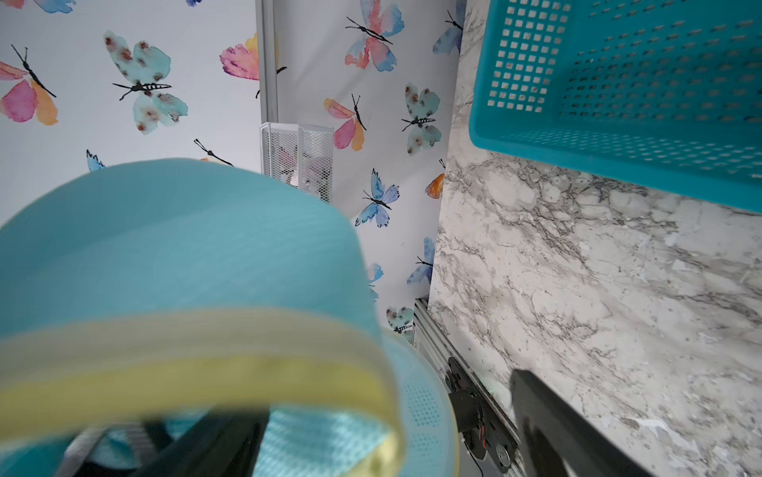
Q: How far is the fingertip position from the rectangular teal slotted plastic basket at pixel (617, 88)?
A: 37.2 cm.
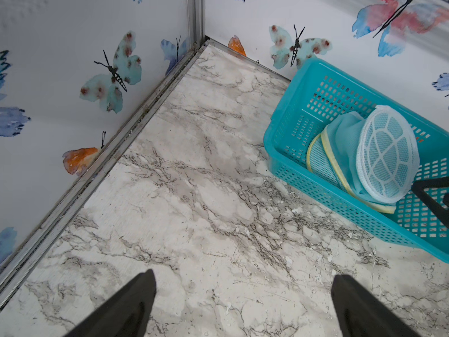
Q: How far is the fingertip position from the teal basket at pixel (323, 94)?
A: 44.2 cm.
